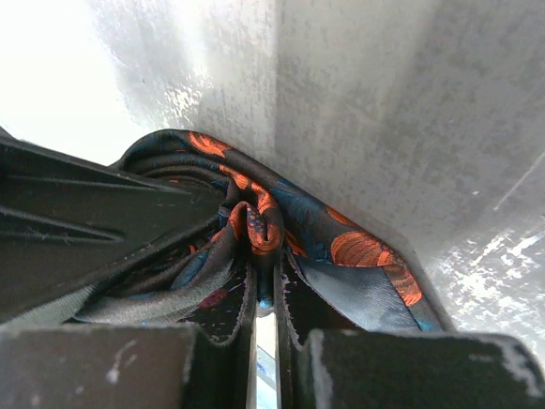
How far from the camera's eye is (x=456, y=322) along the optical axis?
108mm

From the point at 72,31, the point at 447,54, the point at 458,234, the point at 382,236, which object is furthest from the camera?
the point at 72,31

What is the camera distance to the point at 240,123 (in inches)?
4.46

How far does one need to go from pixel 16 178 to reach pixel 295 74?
10.1 centimetres

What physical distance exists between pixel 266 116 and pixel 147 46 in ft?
0.164

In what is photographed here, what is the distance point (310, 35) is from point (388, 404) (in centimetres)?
6.8

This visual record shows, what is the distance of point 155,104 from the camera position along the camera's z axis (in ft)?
0.473

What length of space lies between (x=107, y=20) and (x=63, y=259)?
0.081m

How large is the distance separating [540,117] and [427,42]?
0.071ft

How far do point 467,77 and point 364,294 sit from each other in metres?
0.078

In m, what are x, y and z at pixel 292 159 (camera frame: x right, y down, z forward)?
(0.006, -0.013, 0.108)

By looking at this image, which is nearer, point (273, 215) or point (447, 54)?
point (447, 54)

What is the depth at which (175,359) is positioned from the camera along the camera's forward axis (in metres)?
0.033

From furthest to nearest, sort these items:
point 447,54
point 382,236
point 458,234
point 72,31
point 72,31 > point 382,236 > point 458,234 > point 447,54

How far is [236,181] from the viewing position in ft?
0.422

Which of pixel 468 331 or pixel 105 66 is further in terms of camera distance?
pixel 105 66

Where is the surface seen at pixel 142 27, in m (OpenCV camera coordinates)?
(-0.040, -0.055, 0.114)

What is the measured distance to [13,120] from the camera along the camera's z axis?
1.318ft

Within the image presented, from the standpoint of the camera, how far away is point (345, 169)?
9.6 cm

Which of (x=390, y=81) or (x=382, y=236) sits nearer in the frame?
(x=390, y=81)

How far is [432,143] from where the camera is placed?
73mm

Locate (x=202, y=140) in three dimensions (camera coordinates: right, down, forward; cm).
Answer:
(-2.5, -2.3, 13.2)

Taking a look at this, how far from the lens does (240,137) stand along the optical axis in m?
0.119
